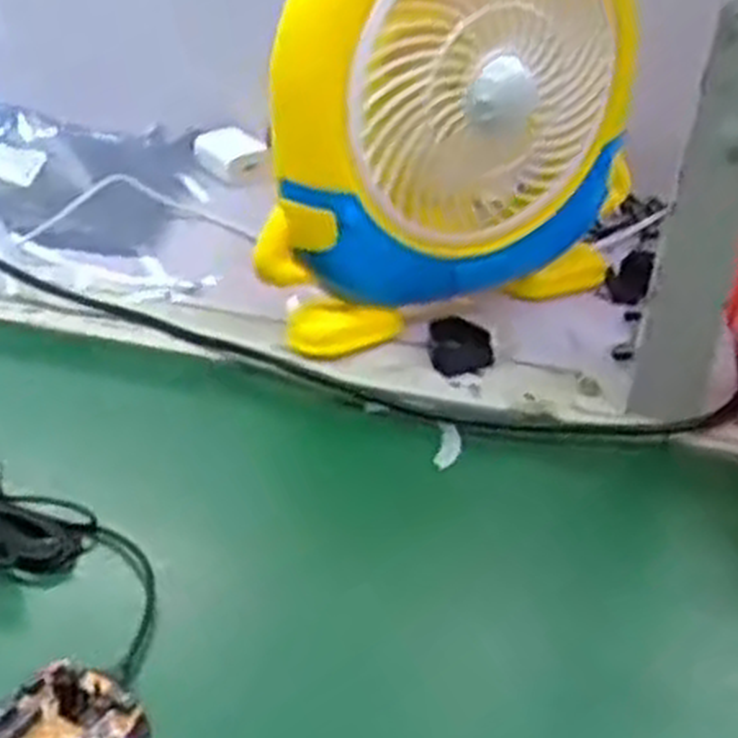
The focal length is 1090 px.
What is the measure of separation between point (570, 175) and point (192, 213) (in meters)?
0.276

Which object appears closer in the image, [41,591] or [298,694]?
[41,591]

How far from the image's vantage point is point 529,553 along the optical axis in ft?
1.796

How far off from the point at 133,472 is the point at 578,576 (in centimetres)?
25.5

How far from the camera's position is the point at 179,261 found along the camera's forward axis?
0.771 m

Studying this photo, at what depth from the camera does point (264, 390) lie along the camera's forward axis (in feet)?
2.019

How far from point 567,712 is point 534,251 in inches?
11.25

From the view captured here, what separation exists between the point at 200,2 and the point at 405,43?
1.403ft

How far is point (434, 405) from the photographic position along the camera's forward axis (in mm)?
606

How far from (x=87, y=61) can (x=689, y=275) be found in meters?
0.675

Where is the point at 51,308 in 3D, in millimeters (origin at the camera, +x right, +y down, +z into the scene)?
(-198, -38, 668)

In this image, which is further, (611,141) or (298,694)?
(611,141)

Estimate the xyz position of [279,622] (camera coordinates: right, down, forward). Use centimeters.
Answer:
(-5.0, 14.1, 60.8)

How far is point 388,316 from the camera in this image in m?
0.653

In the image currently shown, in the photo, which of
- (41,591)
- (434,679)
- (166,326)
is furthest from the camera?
(166,326)

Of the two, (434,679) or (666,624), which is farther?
(434,679)

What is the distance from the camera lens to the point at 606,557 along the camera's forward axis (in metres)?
0.533

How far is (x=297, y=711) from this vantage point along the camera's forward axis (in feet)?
1.992

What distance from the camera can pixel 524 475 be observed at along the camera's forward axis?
0.565m

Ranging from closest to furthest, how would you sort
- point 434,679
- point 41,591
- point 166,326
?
point 41,591
point 434,679
point 166,326

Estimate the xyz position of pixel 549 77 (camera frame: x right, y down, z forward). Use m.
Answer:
(0.104, -0.169, 0.635)

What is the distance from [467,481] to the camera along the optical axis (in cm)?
57.3

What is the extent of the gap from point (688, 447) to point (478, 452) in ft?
0.371
